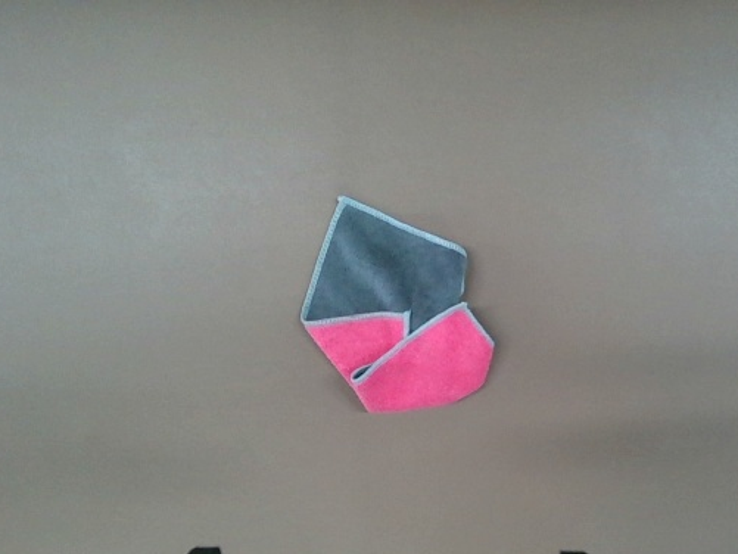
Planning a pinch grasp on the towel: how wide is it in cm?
18.7 centimeters.

